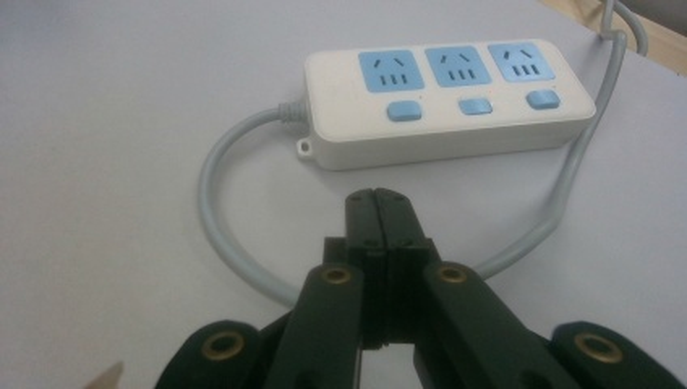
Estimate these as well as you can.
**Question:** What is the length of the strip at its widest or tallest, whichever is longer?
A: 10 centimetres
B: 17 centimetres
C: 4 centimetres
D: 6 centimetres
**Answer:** B: 17 centimetres

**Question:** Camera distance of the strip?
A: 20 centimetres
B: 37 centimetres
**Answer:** A: 20 centimetres

